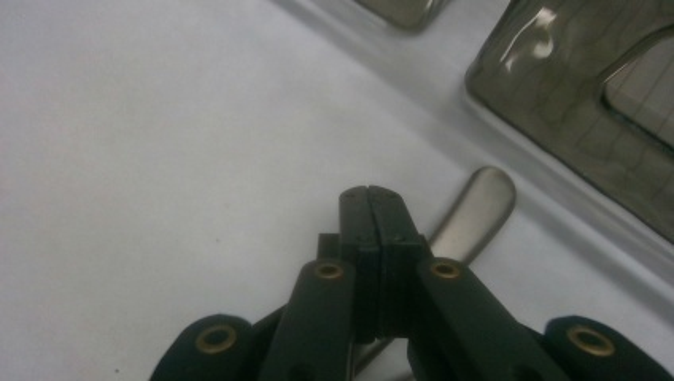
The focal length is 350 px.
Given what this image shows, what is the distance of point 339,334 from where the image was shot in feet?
0.173

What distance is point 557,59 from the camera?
0.324ft

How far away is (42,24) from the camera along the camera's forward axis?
0.143 m

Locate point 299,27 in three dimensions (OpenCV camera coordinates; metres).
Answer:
(-0.016, -0.070, 0.147)

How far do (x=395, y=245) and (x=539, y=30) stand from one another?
0.251 ft

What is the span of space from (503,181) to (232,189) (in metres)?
0.098

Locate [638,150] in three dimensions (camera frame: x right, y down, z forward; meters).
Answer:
(0.089, -0.012, 0.102)

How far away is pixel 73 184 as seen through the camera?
0.400ft

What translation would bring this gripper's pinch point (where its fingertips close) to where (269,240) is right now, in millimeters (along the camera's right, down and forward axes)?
(-32, 11, 6)

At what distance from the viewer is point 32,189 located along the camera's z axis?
0.397 ft

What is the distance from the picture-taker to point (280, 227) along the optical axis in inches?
4.72

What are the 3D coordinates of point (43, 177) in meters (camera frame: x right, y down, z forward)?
(-0.105, -0.005, 0.123)

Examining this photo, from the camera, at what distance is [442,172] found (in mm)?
128

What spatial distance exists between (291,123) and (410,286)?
0.270ft

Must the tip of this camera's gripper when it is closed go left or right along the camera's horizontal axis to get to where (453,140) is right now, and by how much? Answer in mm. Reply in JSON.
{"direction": "right", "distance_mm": 36}

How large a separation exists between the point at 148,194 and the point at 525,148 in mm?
141

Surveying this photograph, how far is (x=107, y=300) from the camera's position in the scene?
0.110 metres

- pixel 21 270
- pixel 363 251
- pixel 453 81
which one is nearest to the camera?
pixel 363 251

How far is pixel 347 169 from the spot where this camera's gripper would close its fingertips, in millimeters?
22

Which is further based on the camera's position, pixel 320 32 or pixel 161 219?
pixel 320 32

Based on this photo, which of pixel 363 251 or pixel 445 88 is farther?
pixel 445 88

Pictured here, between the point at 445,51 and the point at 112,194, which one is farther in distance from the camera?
the point at 445,51

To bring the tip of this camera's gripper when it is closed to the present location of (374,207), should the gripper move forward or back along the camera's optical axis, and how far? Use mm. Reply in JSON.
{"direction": "back", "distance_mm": 25}

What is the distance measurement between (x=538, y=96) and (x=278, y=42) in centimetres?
10.1

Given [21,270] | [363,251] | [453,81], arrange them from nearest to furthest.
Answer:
[363,251], [21,270], [453,81]

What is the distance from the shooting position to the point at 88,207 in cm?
12.0

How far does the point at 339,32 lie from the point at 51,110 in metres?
0.117
